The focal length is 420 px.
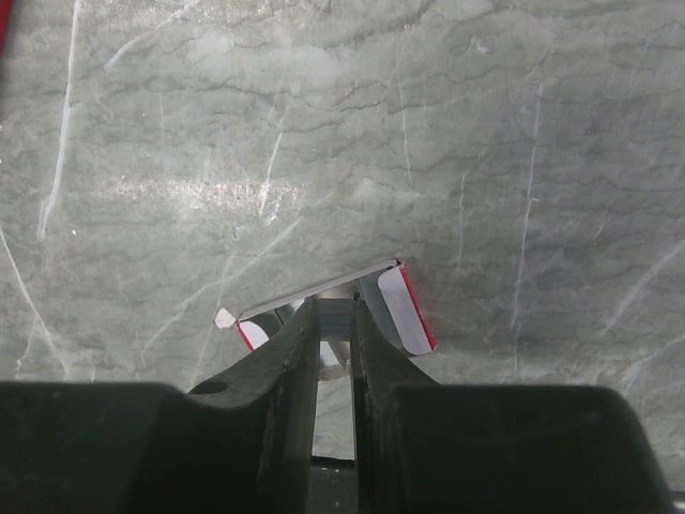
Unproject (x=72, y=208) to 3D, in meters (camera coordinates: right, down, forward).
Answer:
(-0.109, -0.018, 0.163)

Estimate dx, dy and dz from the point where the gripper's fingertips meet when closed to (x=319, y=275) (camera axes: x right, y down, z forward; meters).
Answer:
(-0.007, -0.010, 0.015)

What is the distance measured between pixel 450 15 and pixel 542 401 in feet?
0.417

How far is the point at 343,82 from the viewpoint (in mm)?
137

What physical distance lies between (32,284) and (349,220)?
0.140 metres

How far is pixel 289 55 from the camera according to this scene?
0.443 feet

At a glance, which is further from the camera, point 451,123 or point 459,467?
point 451,123

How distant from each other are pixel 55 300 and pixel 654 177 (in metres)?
0.237

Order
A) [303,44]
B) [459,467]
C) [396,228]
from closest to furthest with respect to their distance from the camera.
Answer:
[459,467], [303,44], [396,228]

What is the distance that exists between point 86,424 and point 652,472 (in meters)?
0.042

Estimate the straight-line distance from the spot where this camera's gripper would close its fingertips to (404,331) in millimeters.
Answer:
29

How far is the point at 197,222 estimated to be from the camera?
0.160 metres

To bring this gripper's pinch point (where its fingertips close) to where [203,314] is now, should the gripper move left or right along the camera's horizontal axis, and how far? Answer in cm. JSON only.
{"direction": "left", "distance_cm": 5.6}

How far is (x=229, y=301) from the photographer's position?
172mm

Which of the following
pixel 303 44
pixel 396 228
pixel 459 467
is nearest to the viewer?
pixel 459 467

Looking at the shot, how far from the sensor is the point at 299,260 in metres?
0.162

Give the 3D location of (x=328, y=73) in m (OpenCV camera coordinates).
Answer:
(-0.007, -0.059, 0.136)

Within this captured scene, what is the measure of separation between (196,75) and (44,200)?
0.082 m

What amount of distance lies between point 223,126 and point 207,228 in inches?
1.54

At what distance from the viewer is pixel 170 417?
3.6 centimetres

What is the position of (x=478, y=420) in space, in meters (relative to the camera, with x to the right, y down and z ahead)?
(0.010, 0.012, 0.032)

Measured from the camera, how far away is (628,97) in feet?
0.428

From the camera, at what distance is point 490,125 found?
137mm

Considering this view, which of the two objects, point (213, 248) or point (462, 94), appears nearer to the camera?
point (462, 94)

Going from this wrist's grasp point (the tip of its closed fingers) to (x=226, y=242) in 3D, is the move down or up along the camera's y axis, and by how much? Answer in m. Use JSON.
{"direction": "up", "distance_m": 0.023}

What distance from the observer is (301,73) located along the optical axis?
13.7 centimetres
